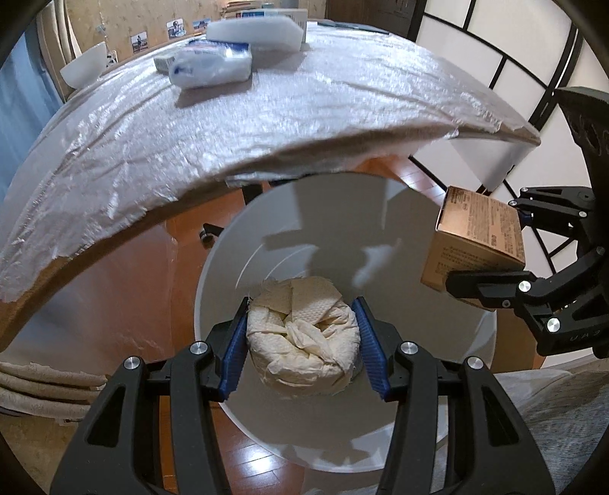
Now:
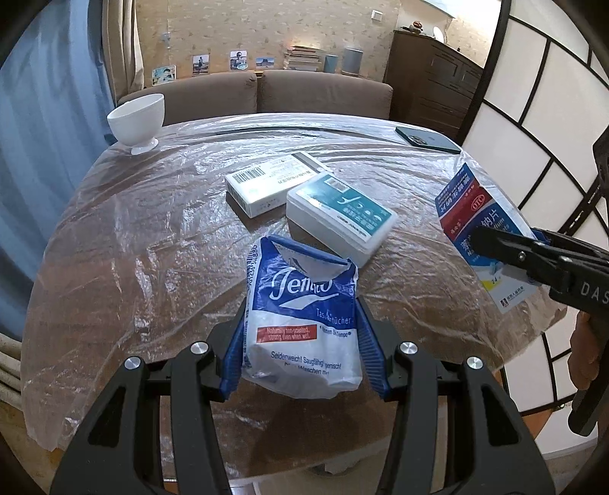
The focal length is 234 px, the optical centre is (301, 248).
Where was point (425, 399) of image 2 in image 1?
on the gripper
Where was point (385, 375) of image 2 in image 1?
on the gripper
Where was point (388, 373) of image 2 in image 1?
on the gripper
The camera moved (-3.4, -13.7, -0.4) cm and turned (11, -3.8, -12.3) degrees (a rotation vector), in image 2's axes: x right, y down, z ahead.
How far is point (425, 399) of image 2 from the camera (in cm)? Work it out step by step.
Match in image 1: it moves with the camera, so can't triangulate
Estimated depth: about 5.2 cm
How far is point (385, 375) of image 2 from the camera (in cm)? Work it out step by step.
Match in image 1: it moves with the camera, so can't triangulate
Estimated depth: about 7.0 cm
